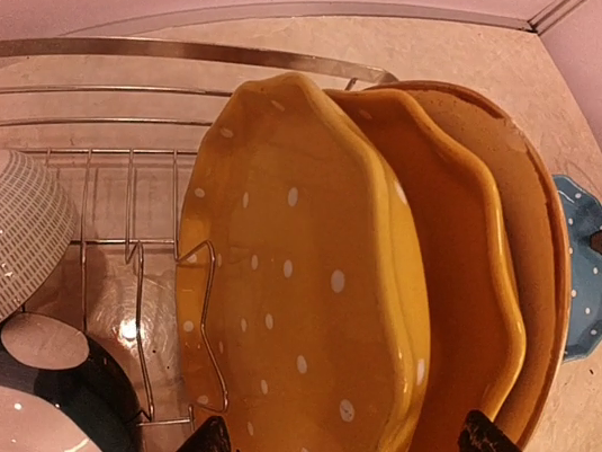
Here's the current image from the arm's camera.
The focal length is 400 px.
Horizontal direction for moving the dish rack near <132, 331> to the blue plate near <598, 277>? (left/right) Right.
Which direction, right or left, gets the white-lined bowl near <27, 218> over to the yellow dotted plate near <317, 322>? Right.
So to get the white-lined bowl near <27, 218> to the dish rack near <132, 331>, are we moving it closer to the camera or farther from the camera? Farther.
Take the white-lined bowl near <27, 218> as the reference point: in the frame, is the yellow dotted plate near <317, 322> up or down from it? Down.
